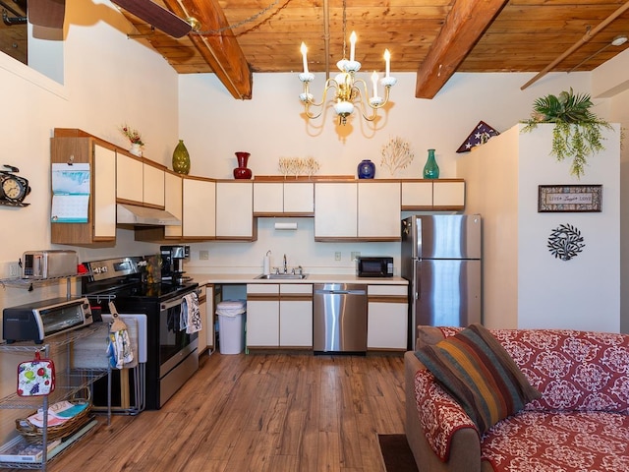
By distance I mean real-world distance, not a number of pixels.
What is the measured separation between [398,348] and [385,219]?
1.49 meters

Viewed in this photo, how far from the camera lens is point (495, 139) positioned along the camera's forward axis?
338cm

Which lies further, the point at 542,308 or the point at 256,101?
the point at 256,101

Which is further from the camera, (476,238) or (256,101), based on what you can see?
(256,101)

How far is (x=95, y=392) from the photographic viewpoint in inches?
107

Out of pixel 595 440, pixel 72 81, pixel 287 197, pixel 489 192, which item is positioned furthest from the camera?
pixel 287 197

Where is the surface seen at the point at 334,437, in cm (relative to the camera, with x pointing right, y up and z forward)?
(14, -140, 240)

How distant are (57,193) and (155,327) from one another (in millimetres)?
1209

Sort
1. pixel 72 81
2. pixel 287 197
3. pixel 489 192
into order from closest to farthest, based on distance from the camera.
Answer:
1. pixel 72 81
2. pixel 489 192
3. pixel 287 197

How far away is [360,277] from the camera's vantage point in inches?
165

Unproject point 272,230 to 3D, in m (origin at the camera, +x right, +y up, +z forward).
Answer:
(-0.55, 0.07, 4.56)

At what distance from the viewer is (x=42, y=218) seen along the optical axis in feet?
7.76

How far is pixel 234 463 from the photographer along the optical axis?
212 centimetres

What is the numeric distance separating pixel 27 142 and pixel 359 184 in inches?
121

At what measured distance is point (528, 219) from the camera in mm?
2928

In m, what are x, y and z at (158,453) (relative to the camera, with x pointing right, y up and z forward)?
(-1.00, -1.40, 2.21)

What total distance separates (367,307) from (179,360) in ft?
6.61

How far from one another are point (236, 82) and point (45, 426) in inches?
138

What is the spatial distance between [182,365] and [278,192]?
215cm

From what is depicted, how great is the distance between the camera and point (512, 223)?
9.94 ft

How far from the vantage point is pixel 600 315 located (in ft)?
9.55

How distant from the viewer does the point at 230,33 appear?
3.40 meters

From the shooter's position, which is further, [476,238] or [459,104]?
[459,104]
